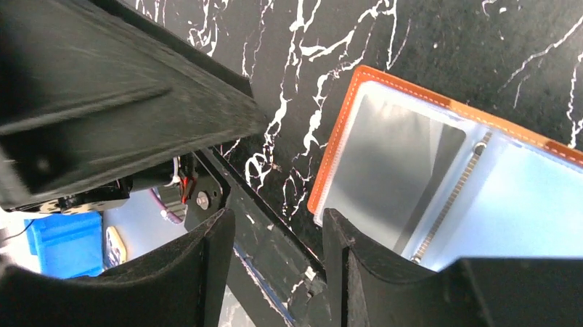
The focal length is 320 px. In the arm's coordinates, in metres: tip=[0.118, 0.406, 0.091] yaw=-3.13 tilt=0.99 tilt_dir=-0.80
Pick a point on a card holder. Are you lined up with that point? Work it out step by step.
Card holder: pixel (454, 184)
Spot straight below the gripper: (353, 190)
Offset right in the image ≈ 0.057 m
Offset up in the image ≈ 0.013 m
Image right, in the arm's axes = (cos(yaw), sin(yaw)) = (cos(-3.13), sin(-3.13)) = (-1.000, -0.012)
Image up, in the arm's axes = (-sin(yaw), cos(yaw)) = (0.012, -1.000)
Move = offset right × image right + offset up × image up = 0.057 × (-1.000, -0.012) + 0.013 × (0.012, -1.000) = (-0.057, -0.014) m
New position = tip + move = (0.118, 0.406) + (-0.057, -0.014) = (0.061, 0.392) m
Distance to move = √((-0.057)² + (-0.014)²) = 0.059 m
Lined up (within 0.02 m)? 0.059 ≥ 0.02, so no
